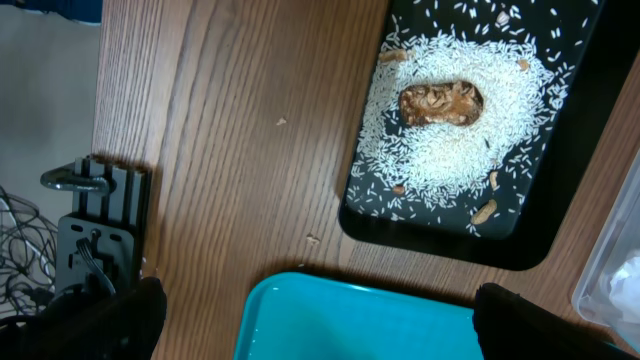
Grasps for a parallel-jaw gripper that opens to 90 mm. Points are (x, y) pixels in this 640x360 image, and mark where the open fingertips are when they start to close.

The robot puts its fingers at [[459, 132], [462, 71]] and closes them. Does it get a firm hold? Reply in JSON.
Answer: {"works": true}

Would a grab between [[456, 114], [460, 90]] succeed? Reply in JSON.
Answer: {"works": false, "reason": "too_narrow"}

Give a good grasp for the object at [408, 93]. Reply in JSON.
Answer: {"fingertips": [[447, 149], [452, 53]]}

